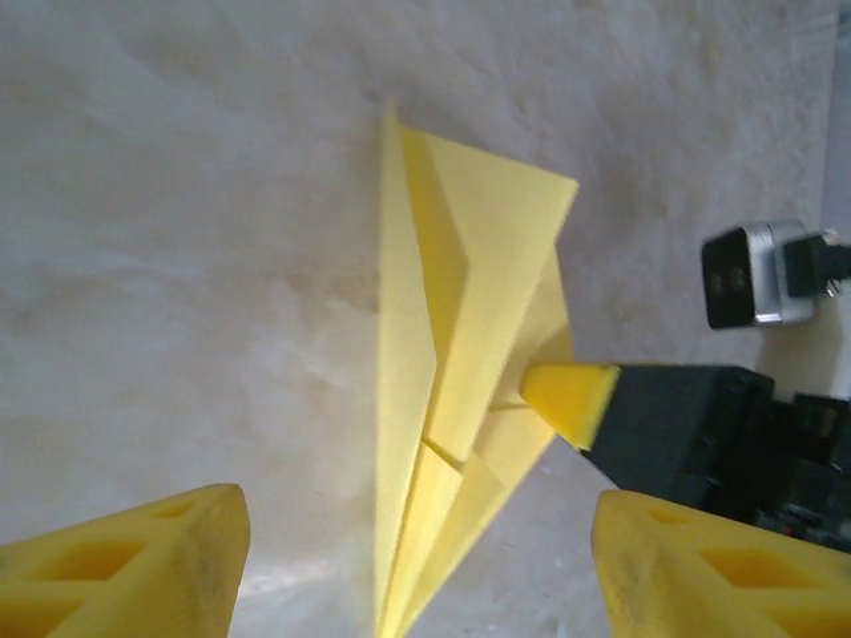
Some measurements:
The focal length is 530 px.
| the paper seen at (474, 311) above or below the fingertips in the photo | above |
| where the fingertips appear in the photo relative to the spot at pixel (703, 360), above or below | below |
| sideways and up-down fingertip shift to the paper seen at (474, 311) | 1.7 centimetres to the right, 0.1 centimetres up |
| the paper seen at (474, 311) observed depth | 17.0 centimetres |
